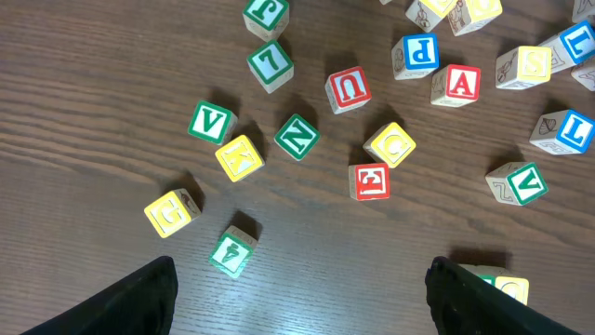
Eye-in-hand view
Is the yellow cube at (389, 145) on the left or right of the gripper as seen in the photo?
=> Looks like right.
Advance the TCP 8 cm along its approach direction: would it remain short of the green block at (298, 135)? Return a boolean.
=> True
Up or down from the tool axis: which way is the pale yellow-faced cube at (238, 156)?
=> You'd move down.
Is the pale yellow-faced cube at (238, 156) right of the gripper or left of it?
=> For the pale yellow-faced cube at (238, 156), it's left.
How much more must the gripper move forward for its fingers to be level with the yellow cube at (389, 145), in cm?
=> Around 17.1 cm to go.
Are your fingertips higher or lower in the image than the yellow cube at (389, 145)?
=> In the image, the fingertips appear lower than the yellow cube at (389, 145).
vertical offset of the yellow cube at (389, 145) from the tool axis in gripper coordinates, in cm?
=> Move the gripper 2.5 cm down.
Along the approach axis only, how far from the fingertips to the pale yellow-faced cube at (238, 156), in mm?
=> About 161 mm.
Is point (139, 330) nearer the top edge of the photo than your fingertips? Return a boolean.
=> False.
